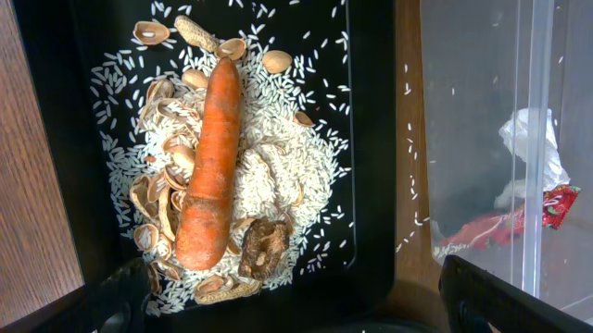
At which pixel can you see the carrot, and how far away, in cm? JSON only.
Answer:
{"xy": [212, 166], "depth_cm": 17.7}

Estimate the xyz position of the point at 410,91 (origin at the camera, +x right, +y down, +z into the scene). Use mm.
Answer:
(91, -61, 241)

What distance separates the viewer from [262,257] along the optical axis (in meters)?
0.20

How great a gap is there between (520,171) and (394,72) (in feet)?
0.67

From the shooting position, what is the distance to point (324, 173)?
0.742 feet

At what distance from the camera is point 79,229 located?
0.508ft

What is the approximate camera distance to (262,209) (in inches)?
8.11

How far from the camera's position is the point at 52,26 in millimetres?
149

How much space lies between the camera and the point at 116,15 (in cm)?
17.0

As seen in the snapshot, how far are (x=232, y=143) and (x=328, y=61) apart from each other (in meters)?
0.09

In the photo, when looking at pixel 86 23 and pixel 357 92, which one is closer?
pixel 86 23

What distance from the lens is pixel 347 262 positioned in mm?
249

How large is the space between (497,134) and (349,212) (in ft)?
0.53

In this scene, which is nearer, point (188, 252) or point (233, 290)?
point (188, 252)

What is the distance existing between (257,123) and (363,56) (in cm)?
8.7

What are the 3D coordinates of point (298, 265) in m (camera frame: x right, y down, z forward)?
(0.001, 0.077, 0.236)

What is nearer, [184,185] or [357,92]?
[184,185]

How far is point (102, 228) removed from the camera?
176 mm
